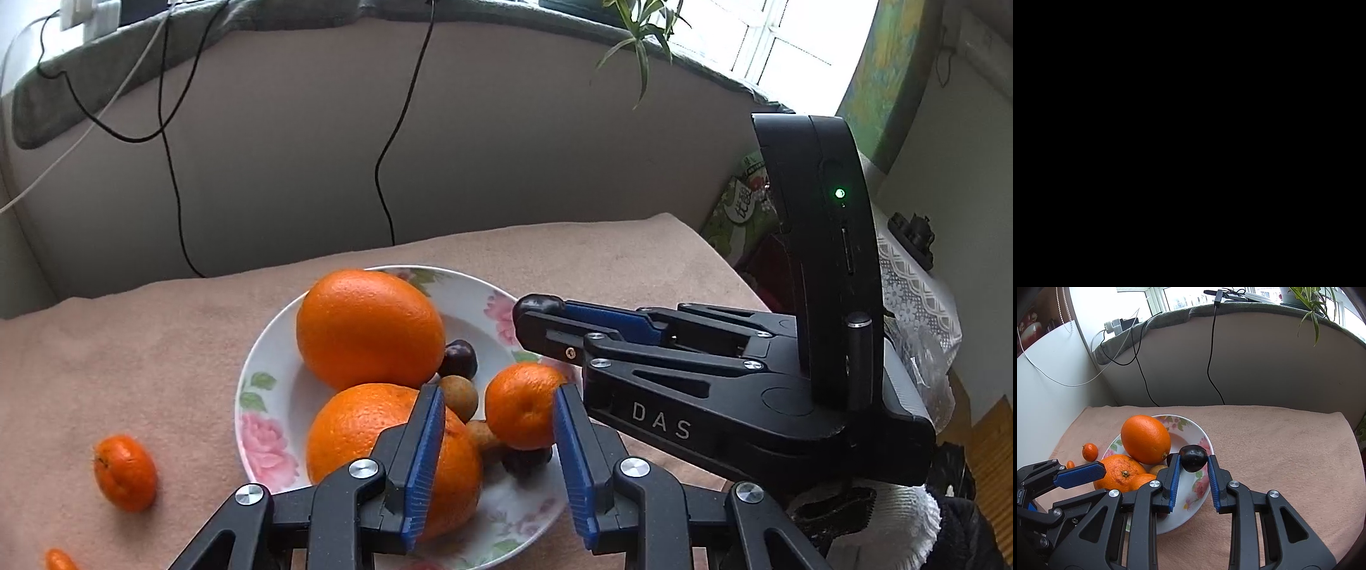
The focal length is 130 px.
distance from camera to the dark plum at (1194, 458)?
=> roughly 11.2 centimetres
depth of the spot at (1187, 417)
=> roughly 24.7 centimetres
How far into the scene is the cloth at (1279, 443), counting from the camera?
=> roughly 16.5 centimetres
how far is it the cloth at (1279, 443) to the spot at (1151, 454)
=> roughly 17.6 centimetres
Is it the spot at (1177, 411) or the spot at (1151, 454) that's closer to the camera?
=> the spot at (1151, 454)
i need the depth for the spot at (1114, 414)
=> roughly 32.1 centimetres
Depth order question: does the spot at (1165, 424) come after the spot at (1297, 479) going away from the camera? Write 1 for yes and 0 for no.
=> 1
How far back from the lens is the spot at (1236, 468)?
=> roughly 16.0 centimetres
